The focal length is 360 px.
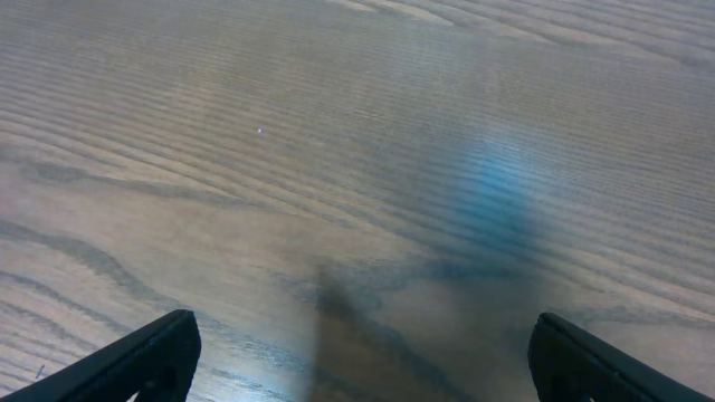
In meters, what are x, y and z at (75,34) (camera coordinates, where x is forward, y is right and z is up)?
(0.282, -0.225, 0.132)

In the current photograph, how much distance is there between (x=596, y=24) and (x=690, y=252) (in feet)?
0.595

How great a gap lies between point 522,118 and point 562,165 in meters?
0.040

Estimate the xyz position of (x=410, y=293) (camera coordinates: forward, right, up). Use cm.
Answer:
(18.7, 2.6, -4.7)

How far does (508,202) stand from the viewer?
0.683ft

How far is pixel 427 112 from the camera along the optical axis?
0.784ft

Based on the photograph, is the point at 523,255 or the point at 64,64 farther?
the point at 64,64

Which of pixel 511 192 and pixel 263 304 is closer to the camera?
pixel 263 304

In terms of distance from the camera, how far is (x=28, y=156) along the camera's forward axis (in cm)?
23.1

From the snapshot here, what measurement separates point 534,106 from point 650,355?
0.154m

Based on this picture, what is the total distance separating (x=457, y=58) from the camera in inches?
10.22

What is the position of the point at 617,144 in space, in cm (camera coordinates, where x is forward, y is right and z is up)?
(22.4, 16.0, 3.5)

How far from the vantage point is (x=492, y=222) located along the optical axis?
0.203 metres

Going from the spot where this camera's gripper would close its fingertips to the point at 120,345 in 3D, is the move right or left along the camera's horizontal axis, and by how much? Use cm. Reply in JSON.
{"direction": "left", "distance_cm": 4.7}

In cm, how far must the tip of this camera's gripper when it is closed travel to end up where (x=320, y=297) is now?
9.5

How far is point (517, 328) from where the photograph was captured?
17.8cm

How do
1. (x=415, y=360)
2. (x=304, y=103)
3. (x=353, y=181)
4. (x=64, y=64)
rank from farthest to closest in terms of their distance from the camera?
1. (x=64, y=64)
2. (x=304, y=103)
3. (x=353, y=181)
4. (x=415, y=360)

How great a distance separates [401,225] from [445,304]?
0.048 meters

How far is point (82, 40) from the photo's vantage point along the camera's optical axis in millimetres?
279

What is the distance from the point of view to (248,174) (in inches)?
8.69

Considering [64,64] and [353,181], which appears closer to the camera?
[353,181]

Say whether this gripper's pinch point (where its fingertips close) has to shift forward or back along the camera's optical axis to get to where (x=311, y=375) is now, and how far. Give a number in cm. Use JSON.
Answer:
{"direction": "forward", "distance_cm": 7.6}

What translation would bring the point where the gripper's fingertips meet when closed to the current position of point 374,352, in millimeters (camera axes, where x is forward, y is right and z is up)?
(80, 8, -39)

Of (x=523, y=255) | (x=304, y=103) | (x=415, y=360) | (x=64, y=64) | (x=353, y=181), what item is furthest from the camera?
(x=64, y=64)

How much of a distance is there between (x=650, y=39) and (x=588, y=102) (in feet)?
0.278

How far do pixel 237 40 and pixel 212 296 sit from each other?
0.192 meters

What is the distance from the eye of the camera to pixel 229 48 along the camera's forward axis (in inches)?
10.64
